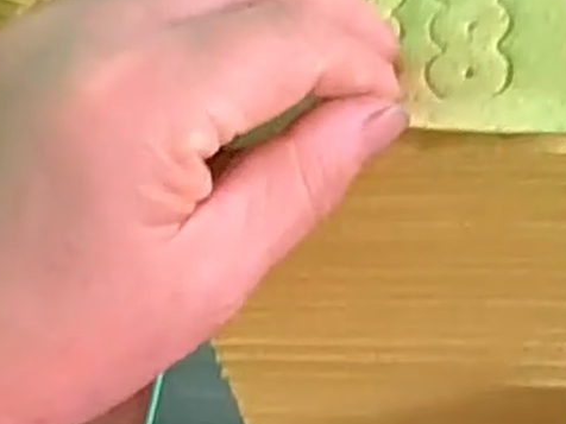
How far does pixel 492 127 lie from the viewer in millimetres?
214

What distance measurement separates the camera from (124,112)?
0.173 meters

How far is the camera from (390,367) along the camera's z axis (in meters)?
0.294

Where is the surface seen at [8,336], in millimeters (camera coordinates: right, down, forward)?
(-51, 23, 184)

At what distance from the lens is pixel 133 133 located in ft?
0.571

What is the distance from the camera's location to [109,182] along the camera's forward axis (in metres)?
0.176

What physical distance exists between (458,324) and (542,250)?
45mm

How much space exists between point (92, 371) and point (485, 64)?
12.3cm

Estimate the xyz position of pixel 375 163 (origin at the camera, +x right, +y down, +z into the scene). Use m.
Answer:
(0.024, -0.012, 0.226)

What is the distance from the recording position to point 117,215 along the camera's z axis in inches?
7.00

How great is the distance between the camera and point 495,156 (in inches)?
8.60

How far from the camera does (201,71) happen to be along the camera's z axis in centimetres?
17.8

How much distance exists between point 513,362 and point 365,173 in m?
0.094

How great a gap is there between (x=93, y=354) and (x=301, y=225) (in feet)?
0.166

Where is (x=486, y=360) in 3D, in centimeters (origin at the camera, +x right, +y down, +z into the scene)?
(6.5, 4.7, 28.4)

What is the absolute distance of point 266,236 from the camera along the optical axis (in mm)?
199

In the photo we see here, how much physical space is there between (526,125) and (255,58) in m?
0.071
